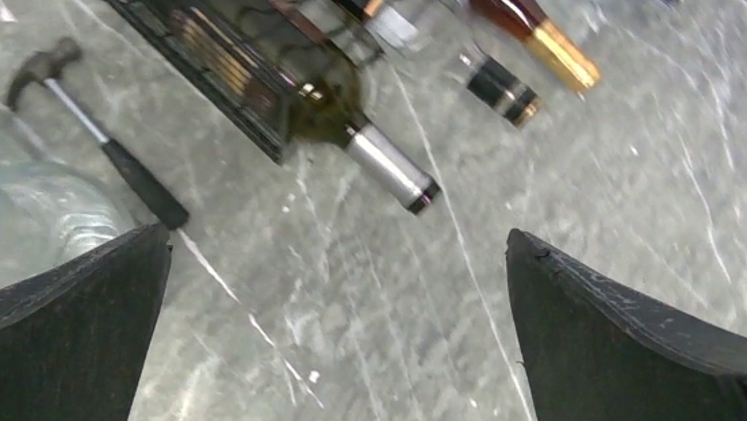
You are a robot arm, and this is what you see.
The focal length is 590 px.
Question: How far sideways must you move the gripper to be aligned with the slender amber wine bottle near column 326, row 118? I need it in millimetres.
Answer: It comes to 19mm left.

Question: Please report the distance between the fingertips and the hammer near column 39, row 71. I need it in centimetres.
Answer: That's about 36.6cm.

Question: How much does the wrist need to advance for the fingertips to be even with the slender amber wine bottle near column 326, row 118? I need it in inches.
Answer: About 7.9in along the axis.

